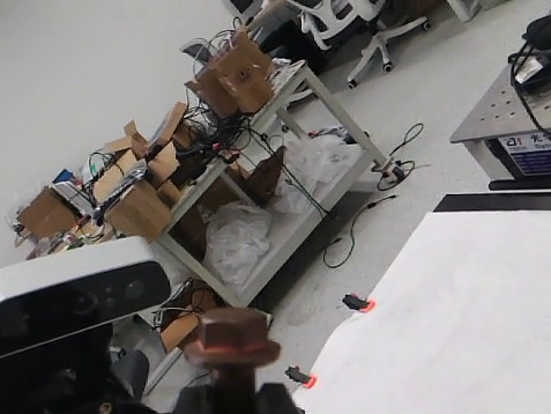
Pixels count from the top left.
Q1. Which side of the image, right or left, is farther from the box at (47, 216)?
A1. right

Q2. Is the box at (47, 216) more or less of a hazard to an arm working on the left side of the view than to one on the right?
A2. more

